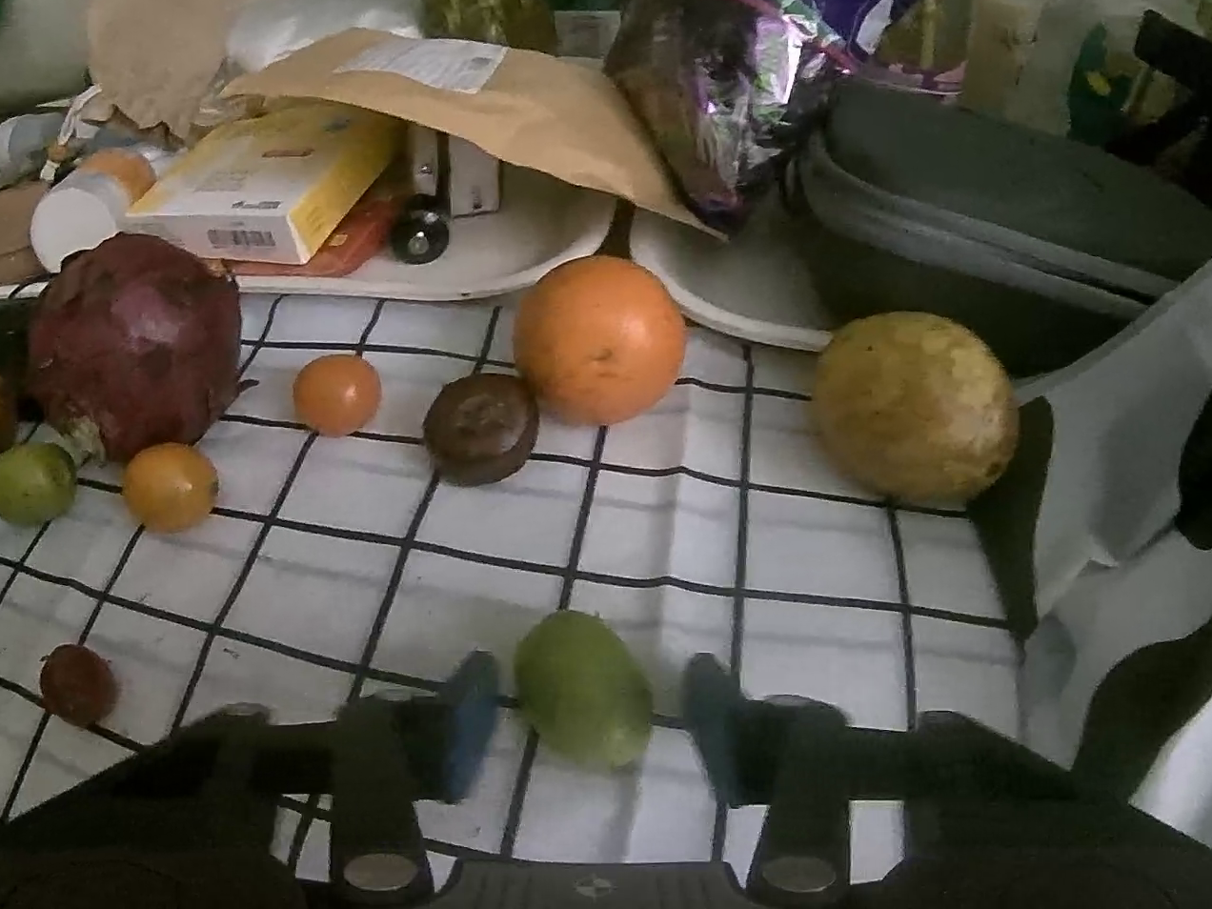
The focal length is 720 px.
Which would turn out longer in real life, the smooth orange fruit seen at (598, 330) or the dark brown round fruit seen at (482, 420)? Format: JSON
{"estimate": "smooth orange fruit"}
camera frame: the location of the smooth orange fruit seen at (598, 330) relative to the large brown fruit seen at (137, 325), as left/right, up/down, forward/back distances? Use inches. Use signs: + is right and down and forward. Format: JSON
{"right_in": 5.3, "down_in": 0.2, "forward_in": 0.7}
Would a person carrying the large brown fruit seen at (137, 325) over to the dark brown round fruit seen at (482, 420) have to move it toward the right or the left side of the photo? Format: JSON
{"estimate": "right"}
